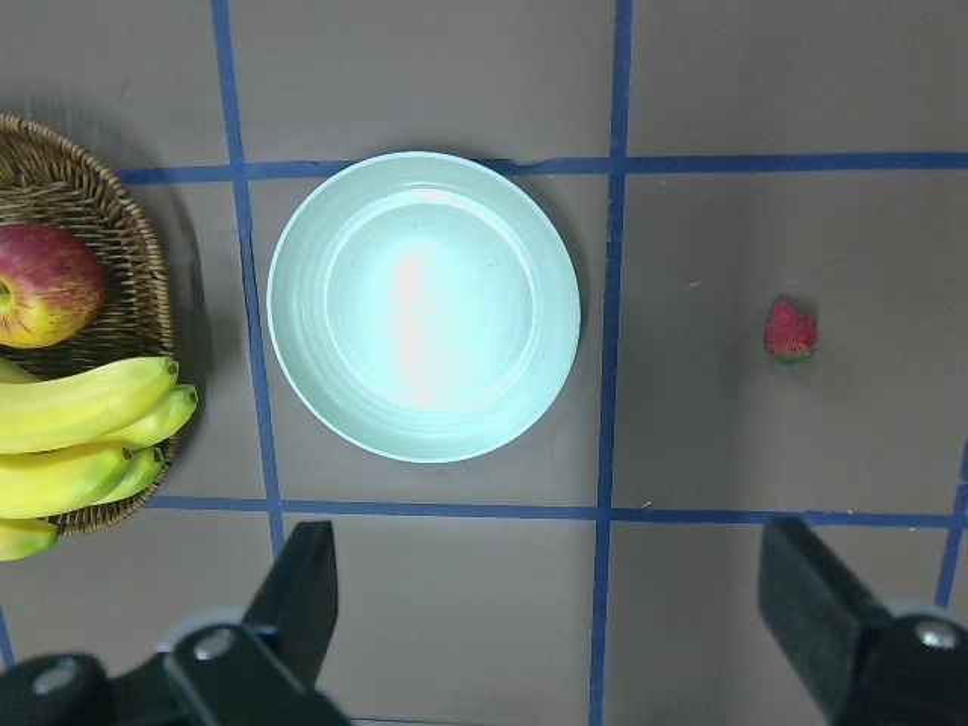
(1) If the gripper must avoid moving toward the red strawberry at <791, 333>, should it shift left or right in the camera image?
Solution: Left
(2) Would it be wrong to say the red strawberry at <791, 333> is in the left half of the picture?
Solution: Yes
